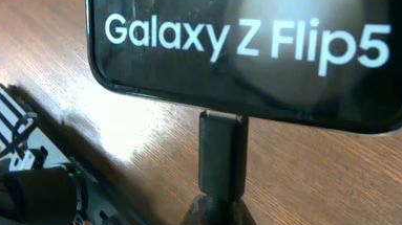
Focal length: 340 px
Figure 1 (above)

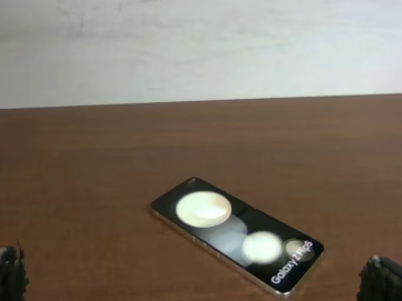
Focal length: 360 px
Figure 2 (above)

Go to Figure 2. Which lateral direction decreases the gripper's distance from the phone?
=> right
